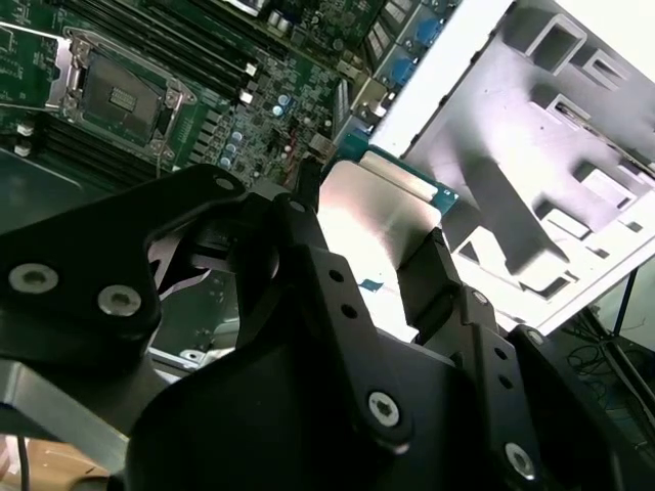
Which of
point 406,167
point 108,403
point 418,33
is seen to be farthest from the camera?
point 418,33

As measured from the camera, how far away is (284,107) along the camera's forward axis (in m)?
0.32

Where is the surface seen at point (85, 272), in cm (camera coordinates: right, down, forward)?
(-4.2, 0.5, 7.0)

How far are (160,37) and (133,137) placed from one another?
8.6 centimetres

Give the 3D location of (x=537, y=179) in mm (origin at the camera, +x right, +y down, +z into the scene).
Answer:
(195, -58, 370)

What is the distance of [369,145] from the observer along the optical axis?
15.2cm

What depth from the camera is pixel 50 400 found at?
62 millimetres

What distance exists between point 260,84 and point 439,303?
0.24 metres

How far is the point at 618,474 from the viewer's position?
8.0 cm

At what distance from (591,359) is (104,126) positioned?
6.622ft

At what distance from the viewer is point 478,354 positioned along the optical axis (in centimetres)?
9.4

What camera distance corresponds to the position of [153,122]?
32.9 cm

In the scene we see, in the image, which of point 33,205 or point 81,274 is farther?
point 33,205

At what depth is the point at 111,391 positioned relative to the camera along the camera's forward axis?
0.210 ft

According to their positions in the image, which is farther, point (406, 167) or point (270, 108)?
point (270, 108)

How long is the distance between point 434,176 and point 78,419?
349 mm

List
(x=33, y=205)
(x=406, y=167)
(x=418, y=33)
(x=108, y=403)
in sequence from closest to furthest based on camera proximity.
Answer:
(x=108, y=403) → (x=406, y=167) → (x=418, y=33) → (x=33, y=205)

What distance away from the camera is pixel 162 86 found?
31.2cm

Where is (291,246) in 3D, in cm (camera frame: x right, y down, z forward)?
(-0.8, 0.1, 9.9)

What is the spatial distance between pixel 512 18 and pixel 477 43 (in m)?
0.18

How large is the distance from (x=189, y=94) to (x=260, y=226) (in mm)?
248

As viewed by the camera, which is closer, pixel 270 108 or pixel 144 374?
pixel 144 374

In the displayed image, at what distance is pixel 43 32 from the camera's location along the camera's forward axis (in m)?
0.29
